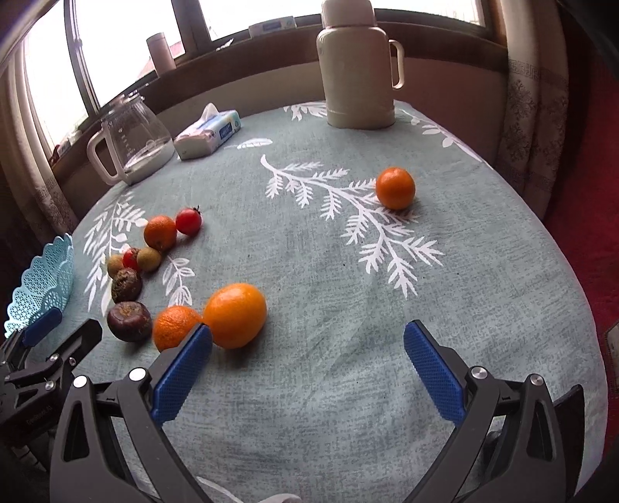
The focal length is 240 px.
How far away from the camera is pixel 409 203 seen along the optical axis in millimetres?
196

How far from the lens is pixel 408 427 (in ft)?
0.304

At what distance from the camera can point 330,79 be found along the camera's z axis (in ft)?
1.017

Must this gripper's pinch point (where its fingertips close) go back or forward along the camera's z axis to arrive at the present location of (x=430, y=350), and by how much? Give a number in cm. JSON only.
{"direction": "back", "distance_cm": 4.7}

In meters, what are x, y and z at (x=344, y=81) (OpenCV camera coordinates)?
(0.058, -0.272, 0.298)

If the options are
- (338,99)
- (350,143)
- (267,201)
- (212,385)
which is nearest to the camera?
(212,385)

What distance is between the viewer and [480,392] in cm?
5.2

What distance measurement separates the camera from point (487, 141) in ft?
2.041

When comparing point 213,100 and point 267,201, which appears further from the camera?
point 213,100

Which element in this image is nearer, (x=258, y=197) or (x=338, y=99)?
(x=258, y=197)

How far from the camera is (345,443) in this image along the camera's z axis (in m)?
0.094

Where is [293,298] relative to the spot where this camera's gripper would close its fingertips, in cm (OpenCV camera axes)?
(-1.1, -0.6, 3.6)

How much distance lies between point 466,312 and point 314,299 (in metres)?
0.106

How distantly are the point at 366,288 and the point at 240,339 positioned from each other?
0.294 feet

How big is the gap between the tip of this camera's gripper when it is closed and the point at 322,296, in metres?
0.036

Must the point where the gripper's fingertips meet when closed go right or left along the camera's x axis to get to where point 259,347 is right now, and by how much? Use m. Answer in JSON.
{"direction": "left", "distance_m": 0.032}

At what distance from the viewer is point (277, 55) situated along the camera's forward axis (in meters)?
0.470

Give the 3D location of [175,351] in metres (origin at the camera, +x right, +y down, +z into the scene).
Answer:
(-0.055, 0.040, 0.083)

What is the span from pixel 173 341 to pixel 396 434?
140 mm

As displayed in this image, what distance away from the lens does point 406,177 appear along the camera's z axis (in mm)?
190

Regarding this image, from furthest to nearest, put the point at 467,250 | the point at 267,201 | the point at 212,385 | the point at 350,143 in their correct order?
the point at 350,143, the point at 267,201, the point at 467,250, the point at 212,385

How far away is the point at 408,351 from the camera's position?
0.341 feet

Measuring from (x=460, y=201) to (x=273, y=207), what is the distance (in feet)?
0.623

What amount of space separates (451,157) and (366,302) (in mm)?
231

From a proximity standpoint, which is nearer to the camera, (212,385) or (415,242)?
(212,385)

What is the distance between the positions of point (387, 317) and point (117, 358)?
0.741ft

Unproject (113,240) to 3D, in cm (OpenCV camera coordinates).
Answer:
(-30.2, -2.2, 27.9)
